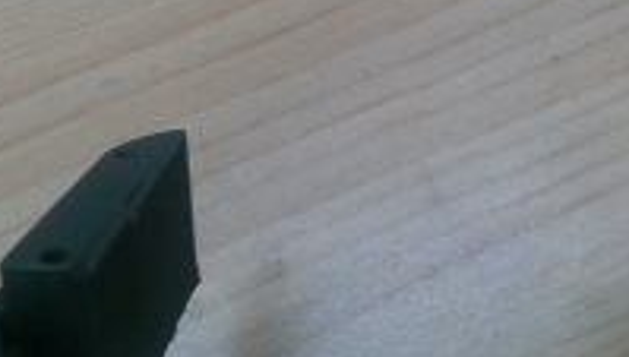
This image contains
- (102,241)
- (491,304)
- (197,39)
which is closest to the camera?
(102,241)

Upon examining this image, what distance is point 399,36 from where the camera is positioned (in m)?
0.15

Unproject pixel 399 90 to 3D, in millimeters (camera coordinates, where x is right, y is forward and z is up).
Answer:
(18, 145, 19)

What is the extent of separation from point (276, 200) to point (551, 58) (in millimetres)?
66

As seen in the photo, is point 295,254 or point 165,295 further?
point 295,254

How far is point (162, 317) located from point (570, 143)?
9.0cm

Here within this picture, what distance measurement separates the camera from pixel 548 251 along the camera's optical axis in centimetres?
12.8

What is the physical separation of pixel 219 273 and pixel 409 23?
6.8 centimetres

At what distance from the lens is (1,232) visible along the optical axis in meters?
0.14

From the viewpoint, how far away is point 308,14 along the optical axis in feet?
0.51

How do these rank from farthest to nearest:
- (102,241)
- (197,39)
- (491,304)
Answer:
(197,39) > (491,304) > (102,241)

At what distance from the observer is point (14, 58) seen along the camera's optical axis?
0.516ft

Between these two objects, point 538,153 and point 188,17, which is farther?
point 188,17

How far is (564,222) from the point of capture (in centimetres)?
13.0

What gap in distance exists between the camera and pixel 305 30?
0.502ft

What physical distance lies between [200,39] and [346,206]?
53 mm

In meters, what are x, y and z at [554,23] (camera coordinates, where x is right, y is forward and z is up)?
(0.053, 0.148, 0.034)

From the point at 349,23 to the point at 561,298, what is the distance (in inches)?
2.89

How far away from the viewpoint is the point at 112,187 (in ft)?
0.27

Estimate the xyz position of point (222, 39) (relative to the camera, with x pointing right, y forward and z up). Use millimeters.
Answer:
(-21, 154, 32)

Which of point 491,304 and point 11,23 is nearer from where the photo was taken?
point 491,304

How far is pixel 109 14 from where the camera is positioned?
0.16 meters
